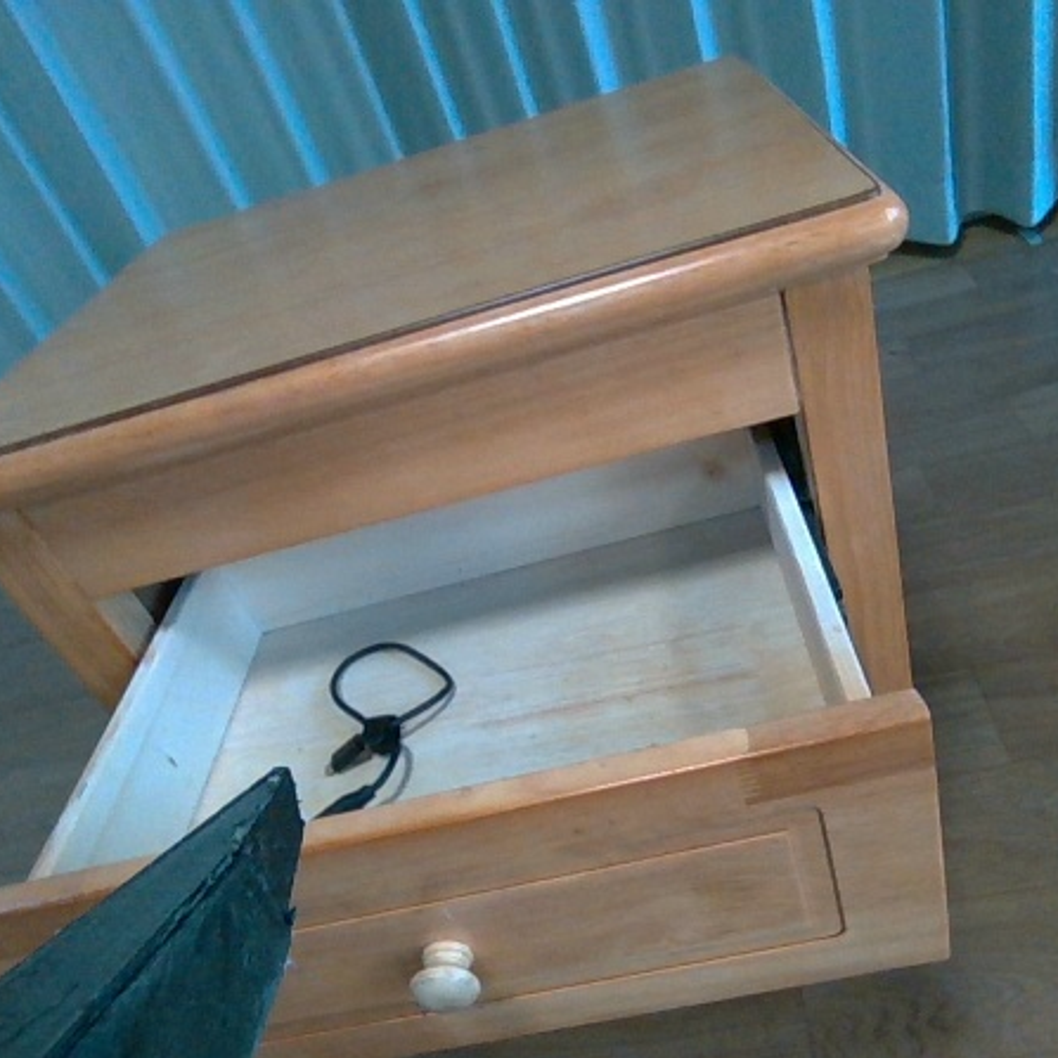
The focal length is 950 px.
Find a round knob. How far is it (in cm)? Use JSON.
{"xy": [443, 971], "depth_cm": 33.2}
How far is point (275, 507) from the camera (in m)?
0.452
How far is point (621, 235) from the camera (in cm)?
42.0
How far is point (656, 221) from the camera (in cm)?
42.1
